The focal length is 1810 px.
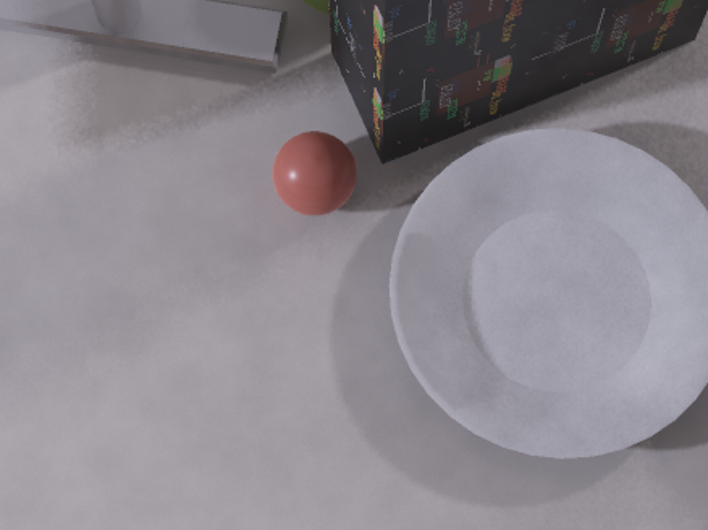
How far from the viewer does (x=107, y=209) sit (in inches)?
34.22

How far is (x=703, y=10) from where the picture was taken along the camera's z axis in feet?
2.81

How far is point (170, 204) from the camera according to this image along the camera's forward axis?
0.87 meters

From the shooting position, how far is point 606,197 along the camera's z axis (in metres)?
0.86

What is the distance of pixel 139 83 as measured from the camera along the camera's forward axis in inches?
34.94

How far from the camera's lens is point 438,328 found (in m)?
0.84

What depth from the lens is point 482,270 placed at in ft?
2.80

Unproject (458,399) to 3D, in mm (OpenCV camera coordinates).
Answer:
(47, 61, 822)

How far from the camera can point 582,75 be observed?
2.858 feet

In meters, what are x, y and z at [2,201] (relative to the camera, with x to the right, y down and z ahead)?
(-0.169, -0.031, 0.871)

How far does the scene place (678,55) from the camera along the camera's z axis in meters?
0.89

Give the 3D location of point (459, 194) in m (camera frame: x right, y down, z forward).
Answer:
(0.050, -0.033, 0.853)
